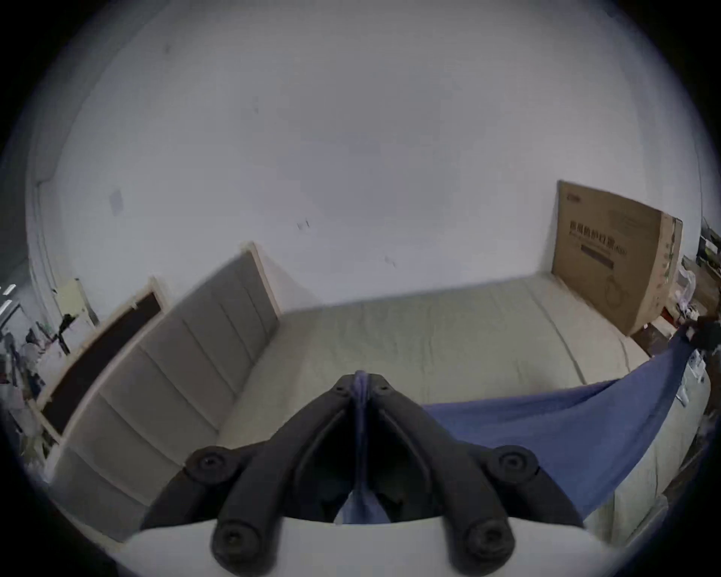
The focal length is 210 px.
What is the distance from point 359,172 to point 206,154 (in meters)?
0.738

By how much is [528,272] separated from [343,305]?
0.989 m

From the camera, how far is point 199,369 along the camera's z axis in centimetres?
47.1

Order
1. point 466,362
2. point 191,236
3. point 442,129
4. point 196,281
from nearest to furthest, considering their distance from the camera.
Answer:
point 466,362 < point 442,129 < point 191,236 < point 196,281

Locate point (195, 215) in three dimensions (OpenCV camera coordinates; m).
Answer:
(-0.839, -0.375, 0.831)

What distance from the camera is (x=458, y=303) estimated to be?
83.4 cm

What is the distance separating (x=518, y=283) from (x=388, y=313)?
663mm

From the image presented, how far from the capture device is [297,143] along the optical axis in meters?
0.699

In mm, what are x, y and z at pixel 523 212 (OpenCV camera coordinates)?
(767, -364, 773)

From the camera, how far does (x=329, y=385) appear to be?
59.3cm

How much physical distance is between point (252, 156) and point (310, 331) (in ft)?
2.615

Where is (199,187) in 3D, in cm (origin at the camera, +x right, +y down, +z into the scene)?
(-78.5, -49.8, 76.5)

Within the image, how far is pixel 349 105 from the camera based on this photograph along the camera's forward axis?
62.1cm

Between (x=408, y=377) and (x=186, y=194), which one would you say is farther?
(x=186, y=194)

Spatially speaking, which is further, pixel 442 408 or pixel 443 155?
pixel 443 155

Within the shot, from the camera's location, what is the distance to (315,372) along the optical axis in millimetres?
653

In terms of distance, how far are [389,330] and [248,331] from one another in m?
0.541

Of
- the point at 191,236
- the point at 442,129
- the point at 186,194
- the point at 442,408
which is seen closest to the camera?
the point at 442,408

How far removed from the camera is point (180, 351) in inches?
16.45

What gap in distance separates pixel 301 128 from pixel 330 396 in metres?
0.925

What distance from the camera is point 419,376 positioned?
56.5 cm

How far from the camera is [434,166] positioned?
0.725 m
